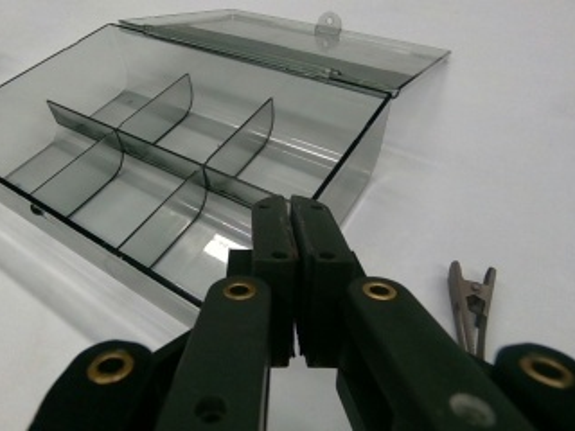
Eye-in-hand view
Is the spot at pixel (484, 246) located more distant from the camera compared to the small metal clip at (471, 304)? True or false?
true
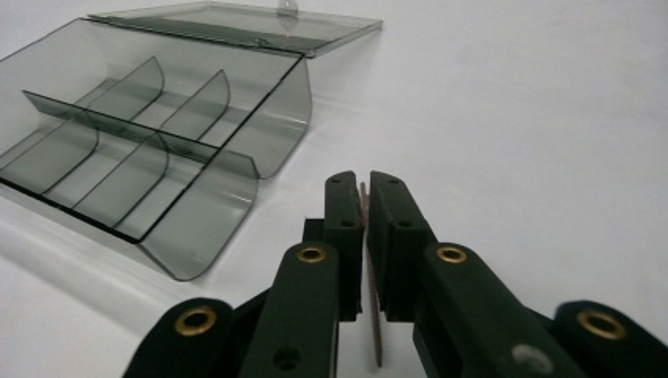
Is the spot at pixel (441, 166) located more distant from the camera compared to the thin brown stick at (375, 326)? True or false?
true
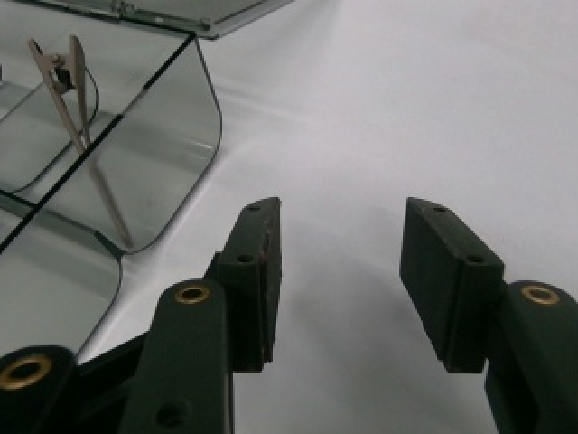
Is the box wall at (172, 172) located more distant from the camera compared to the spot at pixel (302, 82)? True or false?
false
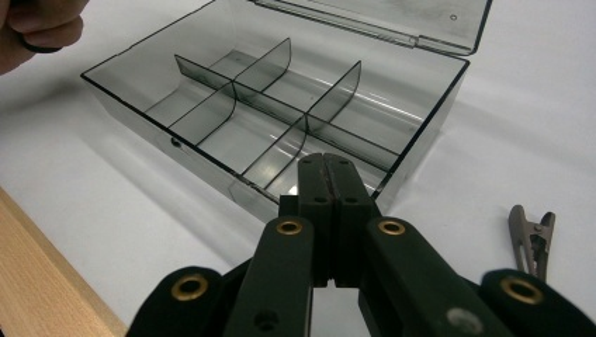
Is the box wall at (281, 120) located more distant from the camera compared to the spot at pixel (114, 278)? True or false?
true
